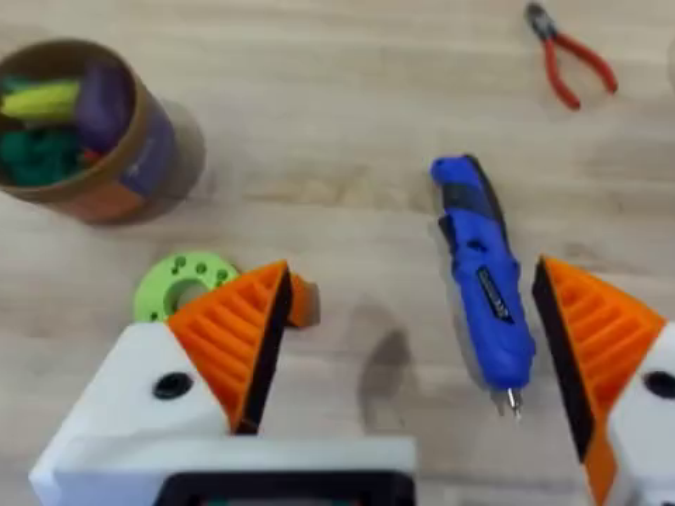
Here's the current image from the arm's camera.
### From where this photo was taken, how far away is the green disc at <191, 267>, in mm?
It's about 430 millimetres away.

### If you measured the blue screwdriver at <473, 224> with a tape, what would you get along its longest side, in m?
0.199 metres end to end.

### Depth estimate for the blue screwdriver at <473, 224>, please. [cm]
Approximately 42.3 centimetres.

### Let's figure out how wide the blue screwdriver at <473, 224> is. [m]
I'd put it at 0.048 metres.

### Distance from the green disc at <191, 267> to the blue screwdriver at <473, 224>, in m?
Roughly 0.237 metres in a straight line.

